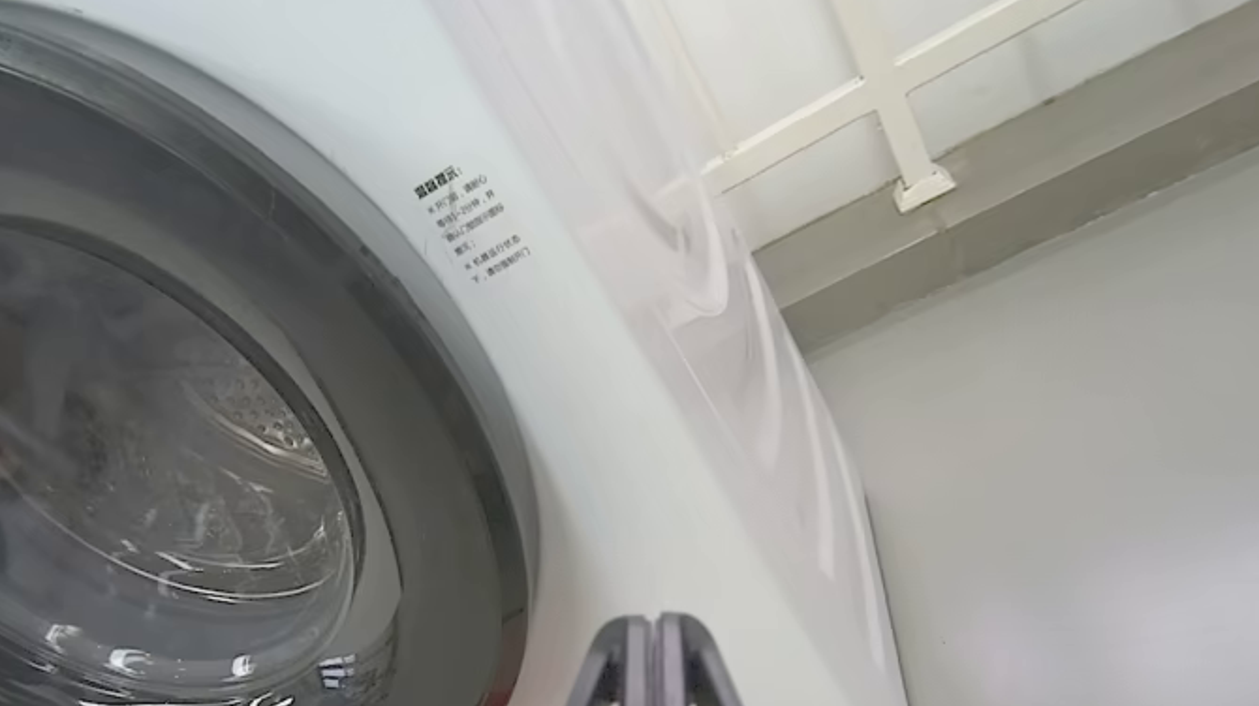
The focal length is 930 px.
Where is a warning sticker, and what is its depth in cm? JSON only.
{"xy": [461, 199], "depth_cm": 38.8}
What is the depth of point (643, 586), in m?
0.494
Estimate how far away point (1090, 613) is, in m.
0.678
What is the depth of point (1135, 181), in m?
1.160
